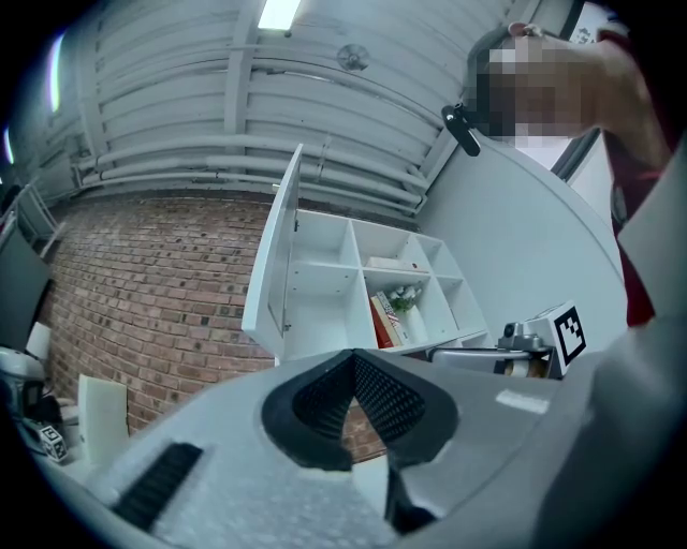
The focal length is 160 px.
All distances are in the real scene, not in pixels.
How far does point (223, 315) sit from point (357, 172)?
65.34 inches

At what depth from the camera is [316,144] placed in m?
1.251

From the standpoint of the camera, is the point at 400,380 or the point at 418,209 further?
the point at 418,209

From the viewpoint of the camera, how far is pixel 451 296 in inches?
36.09

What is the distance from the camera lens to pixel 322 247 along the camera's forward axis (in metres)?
0.933

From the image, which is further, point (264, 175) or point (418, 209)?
point (418, 209)

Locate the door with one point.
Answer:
[274,269]

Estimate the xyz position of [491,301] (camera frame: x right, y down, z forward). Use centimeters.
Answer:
(106.2, 21.6, 94.3)

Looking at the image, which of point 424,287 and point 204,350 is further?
point 424,287

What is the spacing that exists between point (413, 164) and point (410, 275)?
1471 millimetres

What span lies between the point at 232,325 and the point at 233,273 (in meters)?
0.284

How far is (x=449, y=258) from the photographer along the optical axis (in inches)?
38.28

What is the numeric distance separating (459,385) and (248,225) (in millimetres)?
1227

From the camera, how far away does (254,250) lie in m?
0.892

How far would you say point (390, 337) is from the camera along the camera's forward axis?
587 mm

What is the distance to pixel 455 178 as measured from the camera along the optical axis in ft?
4.049

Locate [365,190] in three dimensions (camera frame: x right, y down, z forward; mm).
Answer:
(172, -731, 1339)

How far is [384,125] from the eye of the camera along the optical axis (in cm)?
115.4
